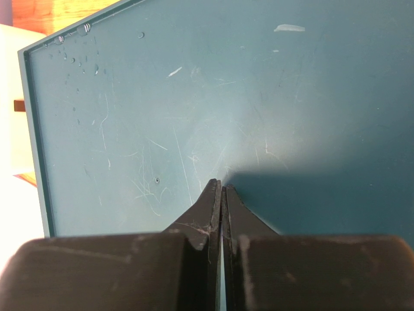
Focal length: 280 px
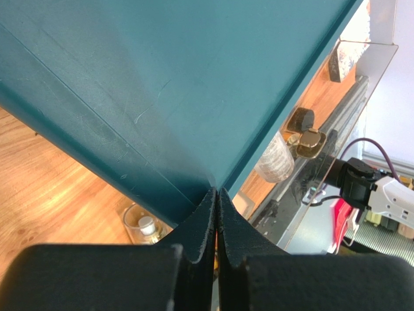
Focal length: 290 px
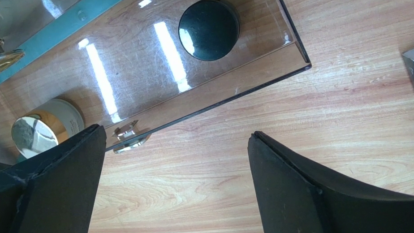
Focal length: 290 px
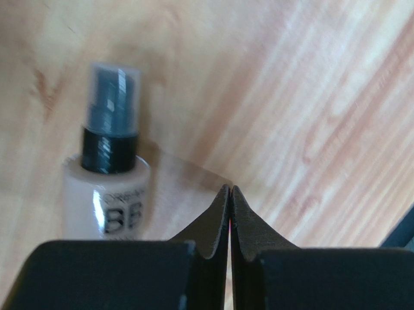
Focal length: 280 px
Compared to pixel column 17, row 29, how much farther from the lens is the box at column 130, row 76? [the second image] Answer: Subtracting the depth of pixel column 17, row 29 from that of the box at column 130, row 76 gives 3 centimeters.
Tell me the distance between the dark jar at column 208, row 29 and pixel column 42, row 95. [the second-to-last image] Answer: The vector from the dark jar at column 208, row 29 to pixel column 42, row 95 has a length of 22 centimeters.
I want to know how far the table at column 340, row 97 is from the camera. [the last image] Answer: Seen from the camera, the table at column 340, row 97 lies at a depth of 13 centimeters.
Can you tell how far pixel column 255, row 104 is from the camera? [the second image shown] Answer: Pixel column 255, row 104 is at a depth of 16 centimeters.
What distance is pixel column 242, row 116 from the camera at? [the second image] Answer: The distance from the camera to pixel column 242, row 116 is 15 centimeters.
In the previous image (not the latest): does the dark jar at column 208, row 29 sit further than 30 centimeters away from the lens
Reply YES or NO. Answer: NO
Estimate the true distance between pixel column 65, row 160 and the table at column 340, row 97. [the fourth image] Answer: A string stretched from pixel column 65, row 160 to the table at column 340, row 97 would measure 14 centimeters.
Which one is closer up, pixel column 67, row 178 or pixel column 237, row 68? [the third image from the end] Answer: Between pixel column 237, row 68 and pixel column 67, row 178, the nearer to the camera turns out to be pixel column 237, row 68.
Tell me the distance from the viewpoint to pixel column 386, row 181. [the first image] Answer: The range from the camera to pixel column 386, row 181 is 11 centimeters.
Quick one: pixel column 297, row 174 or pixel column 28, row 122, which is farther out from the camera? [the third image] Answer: Measured from the camera, the farther of pixel column 28, row 122 and pixel column 297, row 174 is pixel column 28, row 122.
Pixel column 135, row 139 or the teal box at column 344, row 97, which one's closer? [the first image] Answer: In the comparison between the teal box at column 344, row 97 and pixel column 135, row 139, the closer to the camera is the teal box at column 344, row 97.
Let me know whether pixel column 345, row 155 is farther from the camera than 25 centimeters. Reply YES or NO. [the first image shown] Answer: NO
